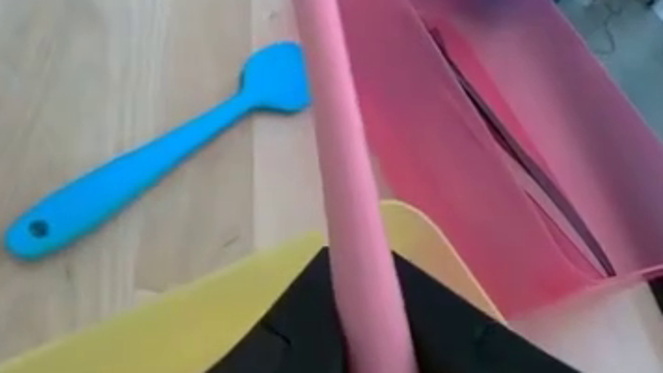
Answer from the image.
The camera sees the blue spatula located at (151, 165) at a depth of 0.236 m.
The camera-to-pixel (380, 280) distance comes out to 0.080 m.
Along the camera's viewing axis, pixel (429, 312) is 0.080 m out.
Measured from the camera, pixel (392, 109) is 0.330 m away.
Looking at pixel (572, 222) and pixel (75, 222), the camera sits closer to pixel (75, 222).
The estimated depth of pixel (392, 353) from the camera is 0.074 m.
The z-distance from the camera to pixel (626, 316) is 0.387 m.
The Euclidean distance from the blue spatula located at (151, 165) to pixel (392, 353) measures 0.182 m.
